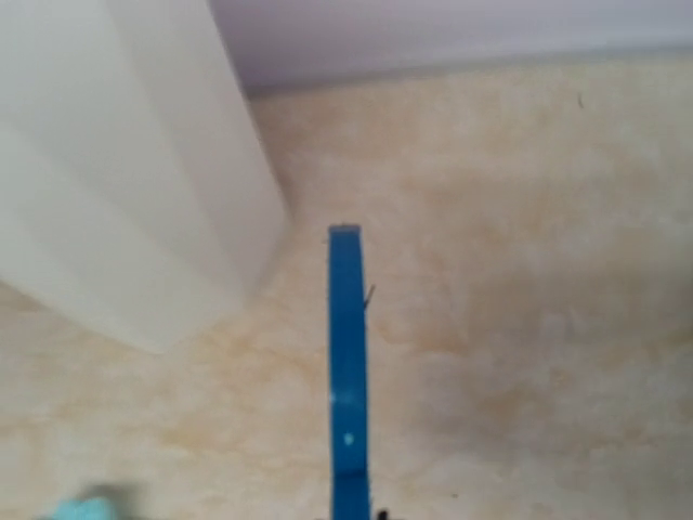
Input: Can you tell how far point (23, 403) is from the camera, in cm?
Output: 34.1 cm.
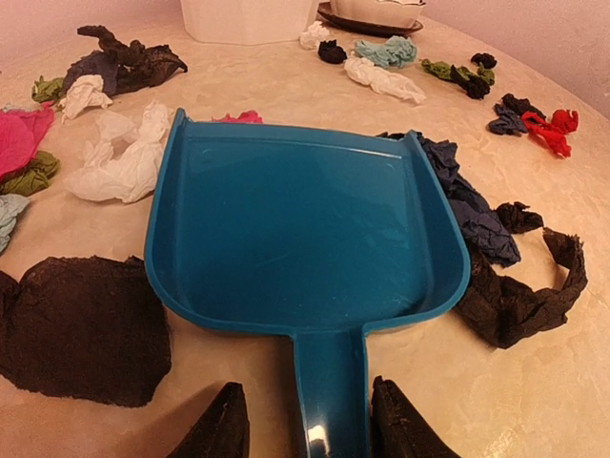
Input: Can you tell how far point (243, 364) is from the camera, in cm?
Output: 10.6 cm.
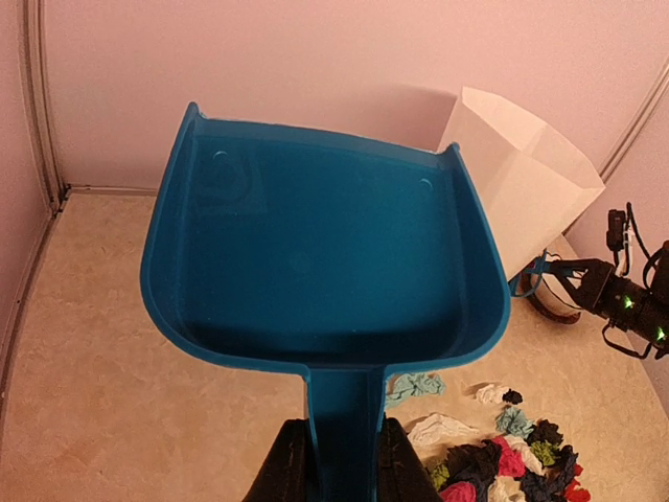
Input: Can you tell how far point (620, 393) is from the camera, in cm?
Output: 52.6 cm.
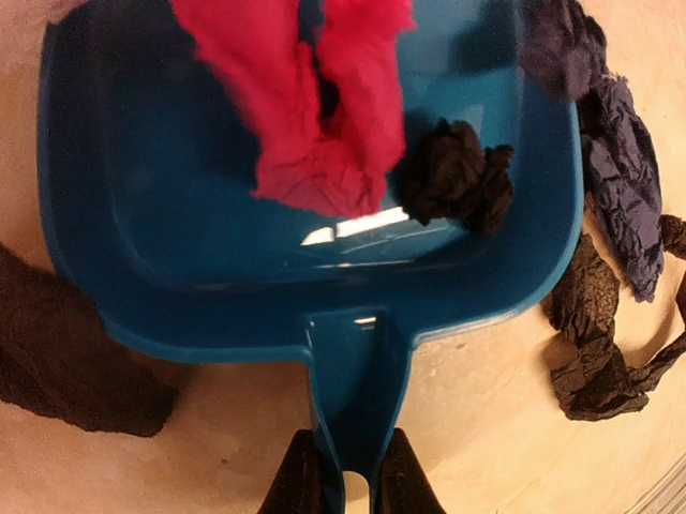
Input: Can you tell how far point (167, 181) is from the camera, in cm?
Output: 8.2 cm.
